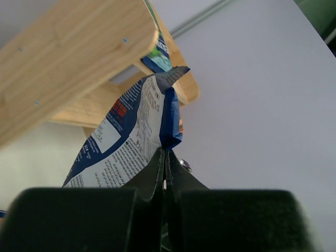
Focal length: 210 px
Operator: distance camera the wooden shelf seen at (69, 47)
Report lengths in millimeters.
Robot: approx. 380 millimeters
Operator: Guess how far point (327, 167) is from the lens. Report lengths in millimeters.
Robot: approx. 698 millimeters
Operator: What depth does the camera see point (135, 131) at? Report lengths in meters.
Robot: approx. 0.170 meters
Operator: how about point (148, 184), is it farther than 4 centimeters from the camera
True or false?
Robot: true
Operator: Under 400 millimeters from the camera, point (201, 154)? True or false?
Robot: false
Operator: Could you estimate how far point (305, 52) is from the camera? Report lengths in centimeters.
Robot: approx. 74.2 centimeters
